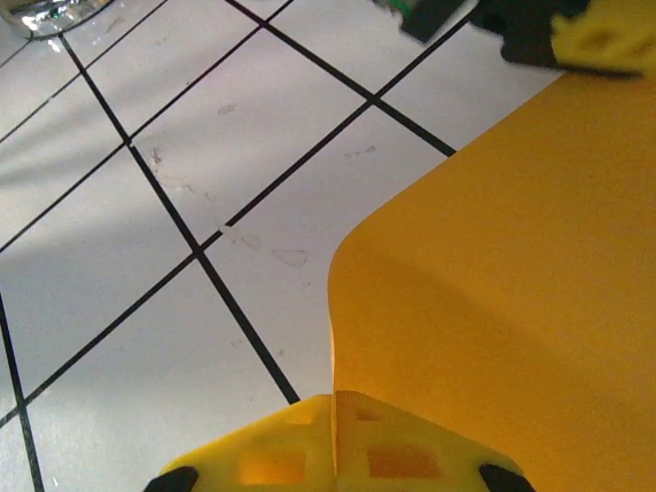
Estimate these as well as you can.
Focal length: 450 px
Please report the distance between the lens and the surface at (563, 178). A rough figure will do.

The surface at (563, 178) sits about 14 cm away.

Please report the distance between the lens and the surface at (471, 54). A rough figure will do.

The surface at (471, 54) sits about 19 cm away.

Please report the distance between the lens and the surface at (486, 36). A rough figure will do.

The surface at (486, 36) sits about 19 cm away.

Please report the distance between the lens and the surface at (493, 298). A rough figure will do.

The surface at (493, 298) sits about 13 cm away.

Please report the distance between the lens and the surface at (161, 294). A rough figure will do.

The surface at (161, 294) sits about 19 cm away.

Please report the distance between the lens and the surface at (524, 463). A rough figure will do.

The surface at (524, 463) sits about 11 cm away.

